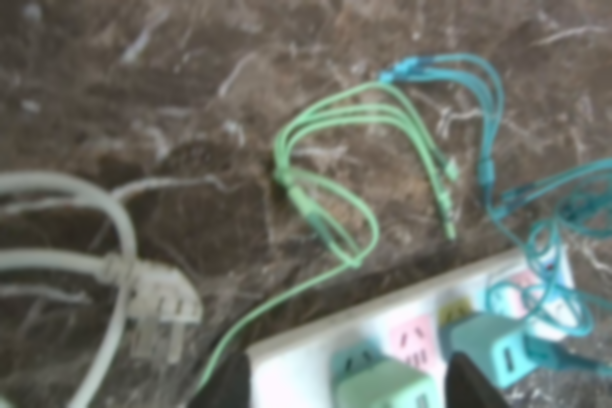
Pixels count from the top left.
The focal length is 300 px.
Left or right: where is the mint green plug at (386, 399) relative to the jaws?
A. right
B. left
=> A
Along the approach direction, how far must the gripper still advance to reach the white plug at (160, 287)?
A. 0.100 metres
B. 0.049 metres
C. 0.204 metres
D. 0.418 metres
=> B
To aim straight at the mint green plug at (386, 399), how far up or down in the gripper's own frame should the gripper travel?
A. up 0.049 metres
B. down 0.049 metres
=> B
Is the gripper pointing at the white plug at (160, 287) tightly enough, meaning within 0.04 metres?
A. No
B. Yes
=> A
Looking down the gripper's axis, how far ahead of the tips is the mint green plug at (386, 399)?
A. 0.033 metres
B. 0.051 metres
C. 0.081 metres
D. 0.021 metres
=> D
